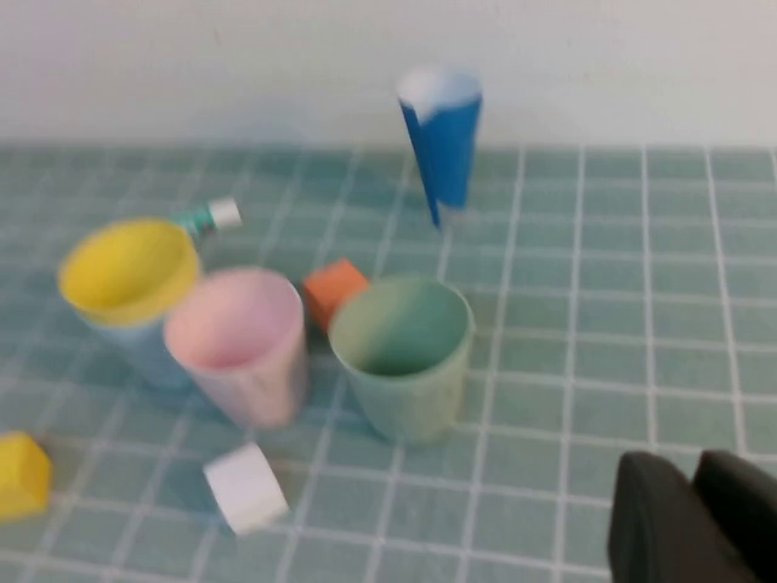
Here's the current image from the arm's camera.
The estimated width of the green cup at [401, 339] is 72 millimeters.
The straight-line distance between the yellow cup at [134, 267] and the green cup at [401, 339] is 186 millimeters.
